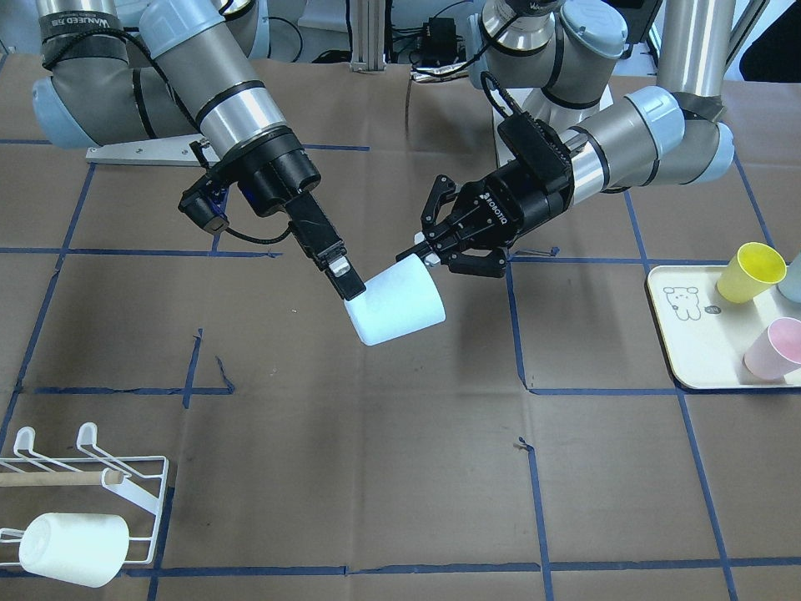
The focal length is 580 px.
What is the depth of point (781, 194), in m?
1.087
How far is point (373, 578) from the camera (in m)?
0.730
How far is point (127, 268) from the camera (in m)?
0.941
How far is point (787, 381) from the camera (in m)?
0.887
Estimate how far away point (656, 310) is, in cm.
94.1
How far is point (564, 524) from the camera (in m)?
0.771
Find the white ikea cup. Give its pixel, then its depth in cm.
(88, 550), 60.7 cm
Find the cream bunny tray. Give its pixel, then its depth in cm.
(707, 338), 91.9 cm
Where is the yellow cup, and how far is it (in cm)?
(755, 266), 94.4 cm
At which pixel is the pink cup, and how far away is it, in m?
(787, 344), 0.881 m
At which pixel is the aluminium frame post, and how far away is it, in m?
(368, 15), 1.091 m
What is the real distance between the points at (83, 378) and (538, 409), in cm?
66.1
